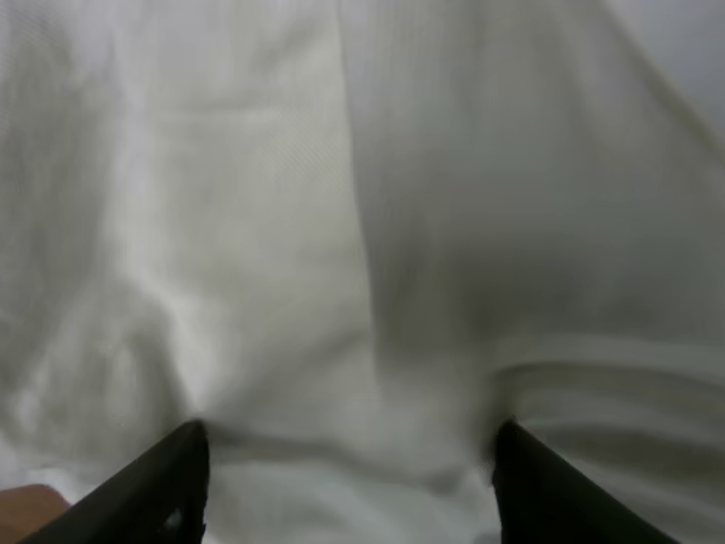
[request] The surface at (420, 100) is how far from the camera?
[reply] 85 millimeters
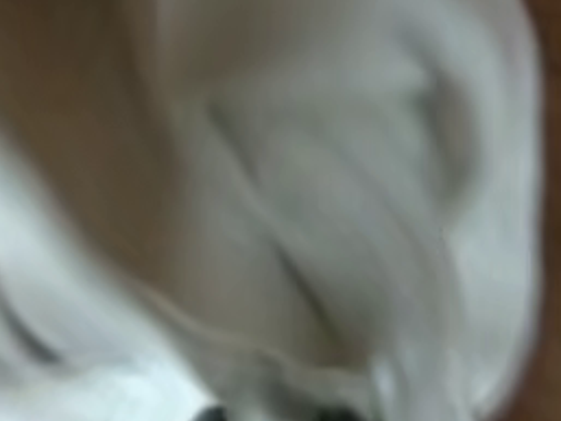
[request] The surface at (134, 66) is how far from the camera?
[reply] 117 millimeters
